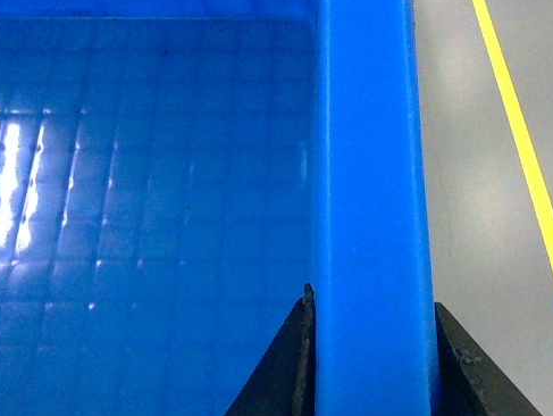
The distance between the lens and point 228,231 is 234 mm.
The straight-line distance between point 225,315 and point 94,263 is 71 mm.
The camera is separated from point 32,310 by 239 mm.
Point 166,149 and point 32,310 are 105 mm apart.
